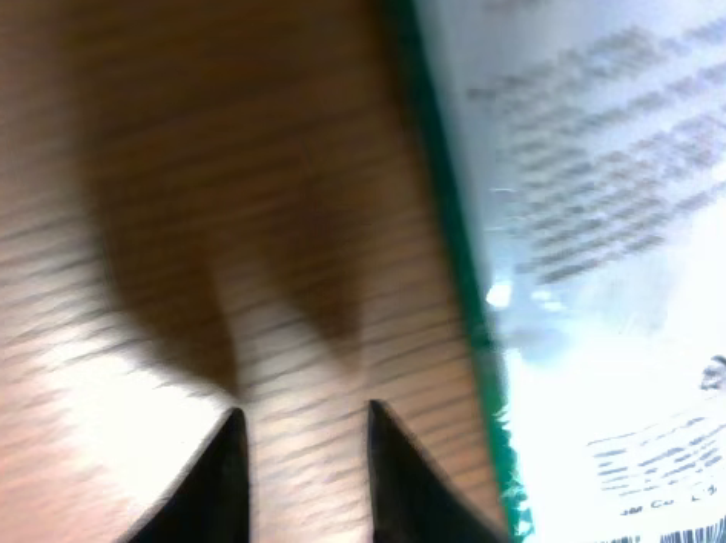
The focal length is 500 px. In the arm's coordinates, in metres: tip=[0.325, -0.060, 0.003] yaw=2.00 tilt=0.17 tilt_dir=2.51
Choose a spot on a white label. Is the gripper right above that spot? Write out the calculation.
White label: at (597, 80)
Going straight down, the gripper lands at: (284, 400)
Gap right in the image ≈ 0.056 m
Gap up in the image ≈ 0.065 m
Image right, in the arm's axes = (cos(yaw), sin(yaw)) = (cos(2.00), sin(2.00)) = (-0.416, 0.909)
Image up, in the arm's axes = (-sin(yaw), cos(yaw)) = (-0.909, -0.416)
Move = gap right × image right + gap up × image up = 0.056 × (-0.416, 0.909) + 0.065 × (-0.909, -0.416) = (-0.082, 0.024) m
New position = tip + move = (0.325, -0.060) + (-0.082, 0.024) = (0.243, -0.036) m
Length of the move = √((-0.082)² + 0.024²) = 0.085 m
Lined up (within 0.02 m)? 0.085 ≥ 0.02, so no
